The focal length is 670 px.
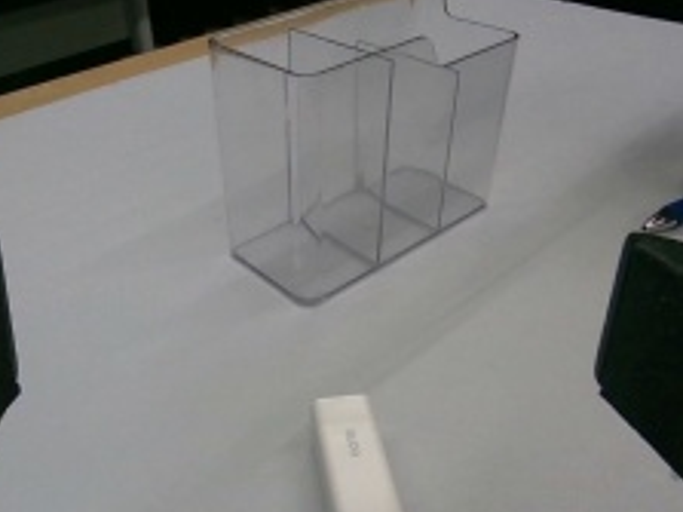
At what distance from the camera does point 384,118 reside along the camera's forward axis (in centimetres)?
26.6

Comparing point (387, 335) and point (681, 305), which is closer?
point (681, 305)

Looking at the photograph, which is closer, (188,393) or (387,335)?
(188,393)

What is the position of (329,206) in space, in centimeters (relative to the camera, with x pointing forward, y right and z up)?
(26.8, -0.6, 1.9)

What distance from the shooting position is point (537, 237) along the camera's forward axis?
341mm

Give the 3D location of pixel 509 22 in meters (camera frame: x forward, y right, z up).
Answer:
(0.605, 0.143, 0.200)

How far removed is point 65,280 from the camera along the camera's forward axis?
11.89 inches

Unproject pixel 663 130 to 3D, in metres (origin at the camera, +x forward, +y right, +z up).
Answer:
(0.436, 0.194, 0.076)

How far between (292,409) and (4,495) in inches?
4.06

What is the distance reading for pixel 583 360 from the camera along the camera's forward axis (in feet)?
0.88

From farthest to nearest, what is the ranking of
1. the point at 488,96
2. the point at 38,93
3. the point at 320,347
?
1. the point at 38,93
2. the point at 488,96
3. the point at 320,347

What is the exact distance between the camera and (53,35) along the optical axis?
5.592 ft

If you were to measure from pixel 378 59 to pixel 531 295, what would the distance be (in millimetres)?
125

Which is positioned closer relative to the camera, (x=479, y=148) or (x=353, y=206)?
(x=353, y=206)

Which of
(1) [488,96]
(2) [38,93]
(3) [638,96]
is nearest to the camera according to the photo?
(1) [488,96]

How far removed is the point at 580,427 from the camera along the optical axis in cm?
24.1

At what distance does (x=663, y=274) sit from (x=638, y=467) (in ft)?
0.56

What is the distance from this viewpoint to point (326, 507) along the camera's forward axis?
0.19 meters

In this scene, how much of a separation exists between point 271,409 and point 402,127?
124mm

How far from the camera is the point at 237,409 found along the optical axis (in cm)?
24.1

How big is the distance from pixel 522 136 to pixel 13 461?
34.1 centimetres

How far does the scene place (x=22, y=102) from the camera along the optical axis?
49.9cm

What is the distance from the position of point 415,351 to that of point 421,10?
6.72 inches
